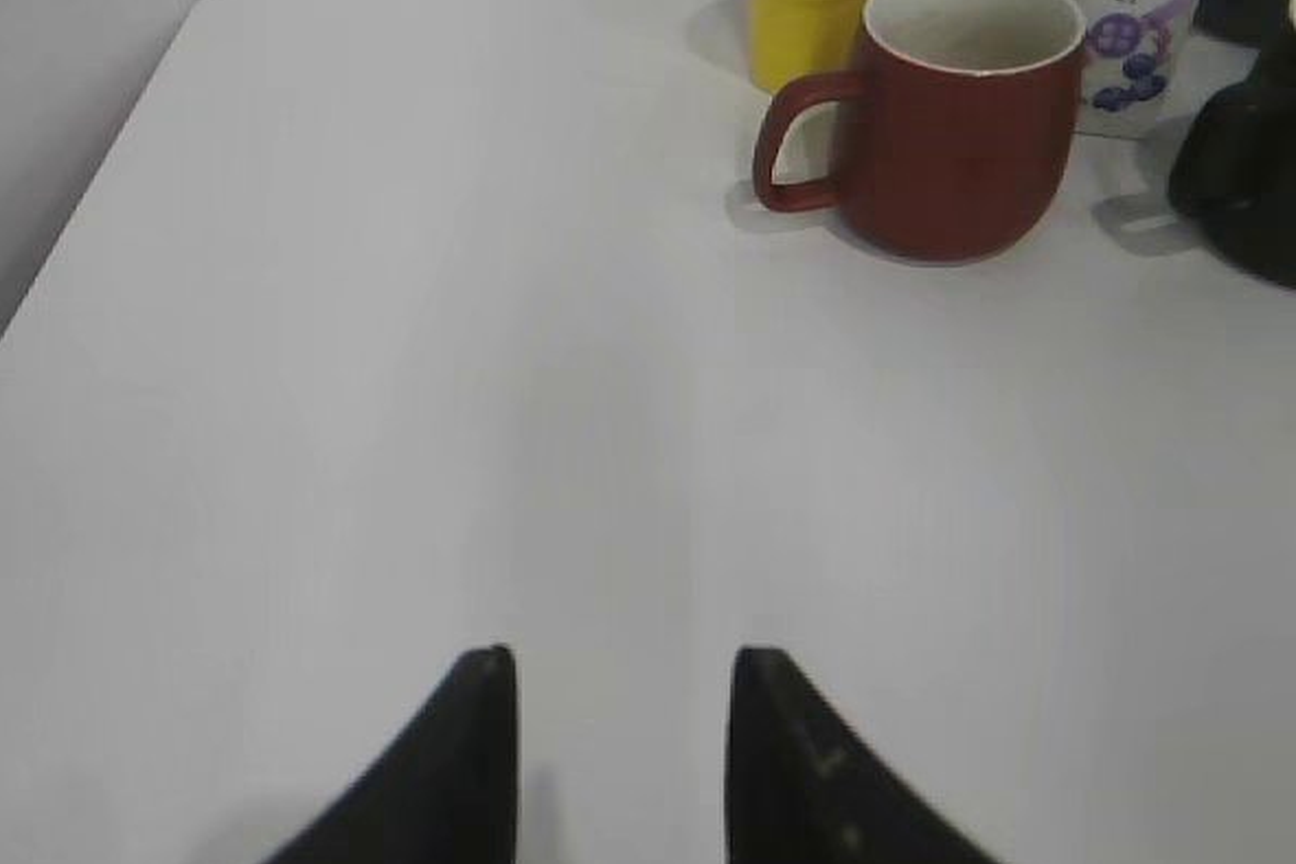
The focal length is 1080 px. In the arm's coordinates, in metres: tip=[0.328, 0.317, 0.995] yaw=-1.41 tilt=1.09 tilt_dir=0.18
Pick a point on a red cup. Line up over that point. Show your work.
Red cup: at (961, 91)
Going straight down, the gripper lands: below the image
Error right in the image: about 0.116 m
Error up in the image: about 0.277 m
Image right, in the arm's axes = (cos(yaw), sin(yaw)) = (cos(-1.41), sin(-1.41)) = (0.160, -0.987)
Image up, in the arm's axes = (-sin(yaw), cos(yaw)) = (0.987, 0.160)
Move = error right * image right + error up * image up = 0.116 * (0.160, -0.987) + 0.277 * (0.987, 0.160) = (0.292, -0.070) m
Target = tip + move = (0.328, 0.317) + (0.292, -0.070) = (0.620, 0.247) m
Length of the move = sqrt(0.292^2 + (-0.070)^2) = 0.300 m
Lined up to begin with (within 0.02 m)? 0.300 >= 0.02, so no
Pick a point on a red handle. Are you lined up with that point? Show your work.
Red handle: at (810, 91)
Going straight down, the gripper lands: below the image
Error right in the image: about 0.071 m
Error up in the image: about 0.306 m
Image right, in the arm's axes = (cos(yaw), sin(yaw)) = (cos(-1.41), sin(-1.41)) = (0.160, -0.987)
Image up, in the arm's axes = (-sin(yaw), cos(yaw)) = (0.987, 0.160)
Move = error right * image right + error up * image up = 0.071 * (0.160, -0.987) + 0.306 * (0.987, 0.160) = (0.313, -0.021) m
Target = tip + move = (0.328, 0.317) + (0.313, -0.021) = (0.641, 0.296) m
Length of the move = sqrt(0.313^2 + (-0.021)^2) = 0.314 m
Lined up (within 0.02 m)? 0.314 >= 0.02, so no
